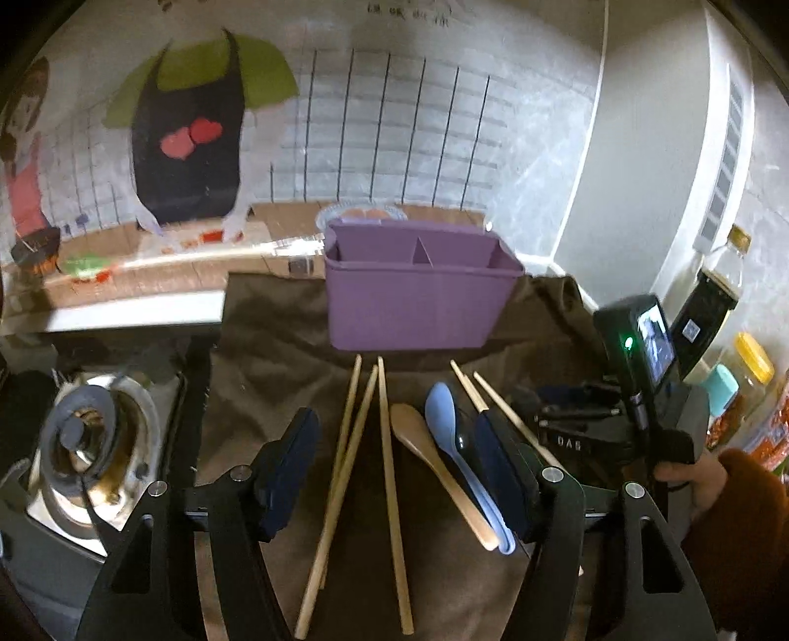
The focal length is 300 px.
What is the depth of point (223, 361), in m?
0.25
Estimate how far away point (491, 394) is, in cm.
27.9
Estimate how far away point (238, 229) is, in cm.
33.4
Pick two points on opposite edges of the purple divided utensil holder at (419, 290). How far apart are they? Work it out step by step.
Actual size ≈ 13.8 cm
Edge pixels: (424, 221), (424, 351)
Apparent size = 351 - 221 = 130 px
